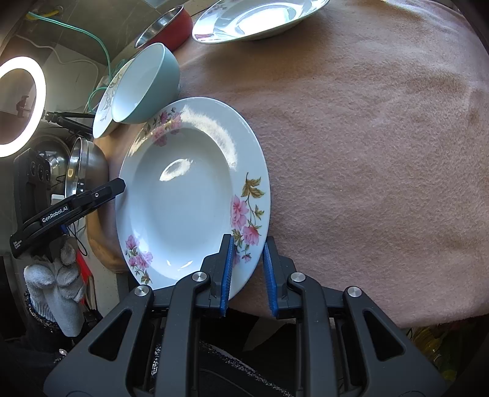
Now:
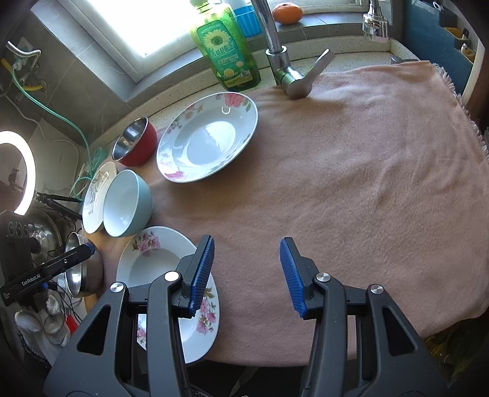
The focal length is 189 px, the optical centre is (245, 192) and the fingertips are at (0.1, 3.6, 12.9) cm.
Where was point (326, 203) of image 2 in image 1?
[420, 96]
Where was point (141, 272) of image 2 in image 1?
[151, 166]
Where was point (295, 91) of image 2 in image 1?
out of view
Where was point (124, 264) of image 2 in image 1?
[129, 161]
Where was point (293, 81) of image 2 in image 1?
out of view
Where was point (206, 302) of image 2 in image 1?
[246, 205]
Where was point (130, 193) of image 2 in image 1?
[149, 73]
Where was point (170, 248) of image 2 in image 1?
[197, 124]
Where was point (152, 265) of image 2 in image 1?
[168, 154]
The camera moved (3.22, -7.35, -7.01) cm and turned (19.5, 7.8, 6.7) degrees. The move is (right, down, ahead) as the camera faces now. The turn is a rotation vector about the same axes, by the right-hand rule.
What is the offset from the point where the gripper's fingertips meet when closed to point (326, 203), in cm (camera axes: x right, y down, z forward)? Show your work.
Same point in image 1: (420, 96)
Lens distortion: too large to triangulate
Depth by eye ≈ 20.4 cm
Right of the camera ≈ 9.4 cm
Down from the camera ≈ 1.3 cm
From the fingertips = (right, down, depth) - fingertips = (9.4, 1.3, 20.4) - (0.1, 3.6, 12.9) = (9.3, -2.3, 7.5) cm
Would the fingertips close on that exact spot? no
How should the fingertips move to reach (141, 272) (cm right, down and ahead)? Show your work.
Same point in image 1: (151, 166)
Lens distortion: too large to triangulate
Depth by eye ≈ 23.9 cm
Right of the camera ≈ -16.1 cm
Down from the camera ≈ 12.4 cm
From the fingertips = (right, down, depth) - fingertips = (-16.1, 12.4, 23.9) - (0.1, 3.6, 12.9) = (-16.2, 8.8, 11.0) cm
Would the fingertips close on that exact spot? no
